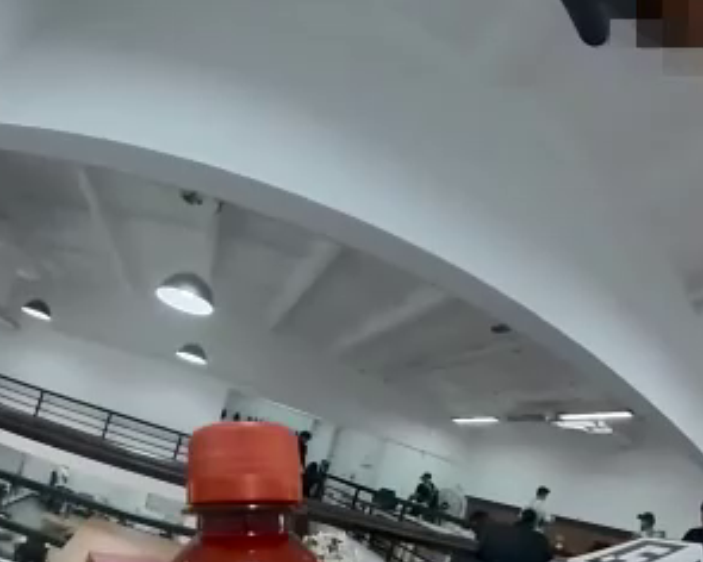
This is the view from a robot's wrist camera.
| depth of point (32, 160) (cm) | 310 |
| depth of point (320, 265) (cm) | 468 |
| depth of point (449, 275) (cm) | 183 |
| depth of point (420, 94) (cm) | 215 |
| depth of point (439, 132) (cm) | 210 |
